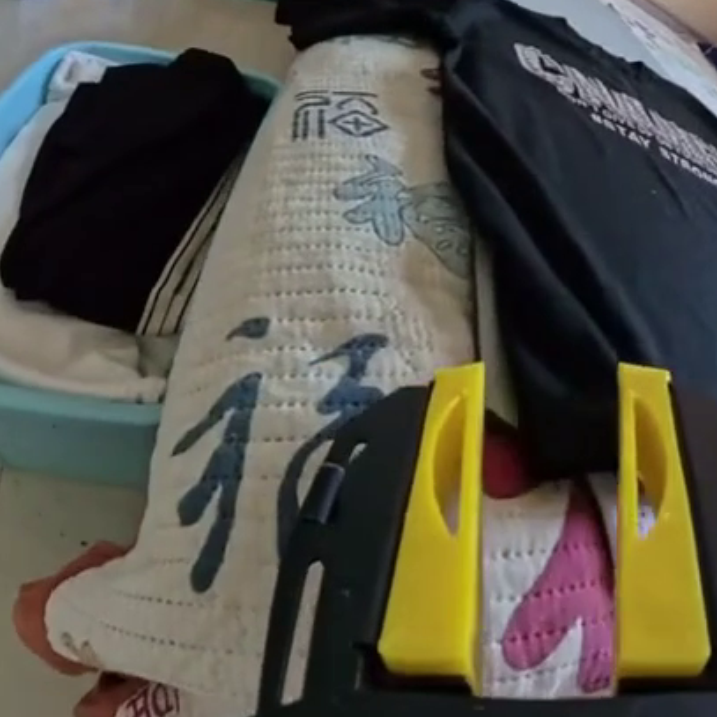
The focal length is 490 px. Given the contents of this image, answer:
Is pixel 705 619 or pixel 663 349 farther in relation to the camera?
pixel 663 349

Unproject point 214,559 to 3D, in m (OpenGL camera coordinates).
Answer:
(-0.049, -0.061, -0.152)

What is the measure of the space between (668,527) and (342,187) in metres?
0.24

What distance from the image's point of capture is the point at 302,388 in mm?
185

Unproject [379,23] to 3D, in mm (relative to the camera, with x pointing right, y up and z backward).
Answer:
(-4, 307, -410)

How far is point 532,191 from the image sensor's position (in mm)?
262

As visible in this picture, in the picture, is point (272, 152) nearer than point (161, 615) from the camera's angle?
No

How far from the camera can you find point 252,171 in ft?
0.97

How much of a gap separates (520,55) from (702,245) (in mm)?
277

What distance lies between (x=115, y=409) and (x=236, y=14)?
146.4 centimetres

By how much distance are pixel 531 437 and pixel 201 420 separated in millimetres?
123

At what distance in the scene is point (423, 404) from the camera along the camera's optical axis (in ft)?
0.35

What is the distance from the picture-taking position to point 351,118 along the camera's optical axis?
30.7 centimetres

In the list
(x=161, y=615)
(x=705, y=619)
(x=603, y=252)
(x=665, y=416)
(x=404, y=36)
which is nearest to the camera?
(x=705, y=619)

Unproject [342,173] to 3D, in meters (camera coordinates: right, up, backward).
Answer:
(-0.013, 0.101, -0.269)

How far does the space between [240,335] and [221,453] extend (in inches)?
2.09

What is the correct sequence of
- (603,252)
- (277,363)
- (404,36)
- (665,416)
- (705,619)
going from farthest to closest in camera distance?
(404,36)
(603,252)
(277,363)
(665,416)
(705,619)

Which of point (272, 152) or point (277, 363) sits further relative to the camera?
point (272, 152)

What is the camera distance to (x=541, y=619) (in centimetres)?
14.2

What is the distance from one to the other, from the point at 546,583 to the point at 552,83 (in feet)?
1.50

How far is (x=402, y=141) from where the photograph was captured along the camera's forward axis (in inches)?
11.71

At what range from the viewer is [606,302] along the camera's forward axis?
0.737 feet

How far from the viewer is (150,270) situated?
474mm
